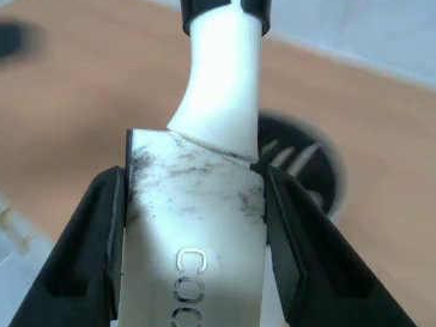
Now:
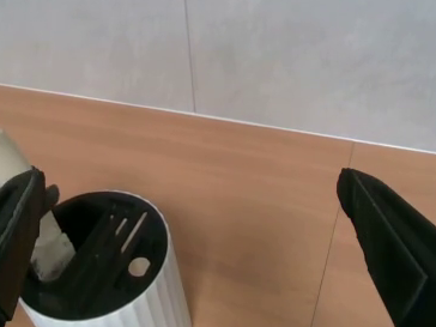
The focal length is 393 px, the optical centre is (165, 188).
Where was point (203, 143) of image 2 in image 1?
[344, 82]
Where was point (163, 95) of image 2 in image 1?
[307, 19]
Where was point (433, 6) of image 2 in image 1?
out of view
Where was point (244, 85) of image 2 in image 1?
[418, 20]
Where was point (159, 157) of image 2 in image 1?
[291, 89]
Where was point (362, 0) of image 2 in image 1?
out of view
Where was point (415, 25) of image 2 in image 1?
out of view
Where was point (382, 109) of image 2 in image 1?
out of view
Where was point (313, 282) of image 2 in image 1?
out of view
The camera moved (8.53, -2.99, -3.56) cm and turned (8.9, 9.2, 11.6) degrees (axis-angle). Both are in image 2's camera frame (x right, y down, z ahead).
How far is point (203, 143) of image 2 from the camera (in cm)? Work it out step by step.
Same point in image 1: (344, 82)
Lens distortion: small
Corrected for the turn = (344, 82) rotated by (-8.9, -9.2, -11.6) degrees = (252, 124)
Shift in x = 252 - 203 = 49 px
Pixels from centre = 252 - 165 = 87 px
Depth = (focal length × move right - pixels from centre × move ahead) / shift = (393 × 8.53 - 87 × (-3.56)) / 49 = (3352.29 - (-309.72)) / 49 = 3662.01 / 49 = 74.7 cm
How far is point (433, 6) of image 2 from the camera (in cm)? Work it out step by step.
Same point in image 1: out of view, so can't triangulate
Estimated depth ≈ 49.7 cm
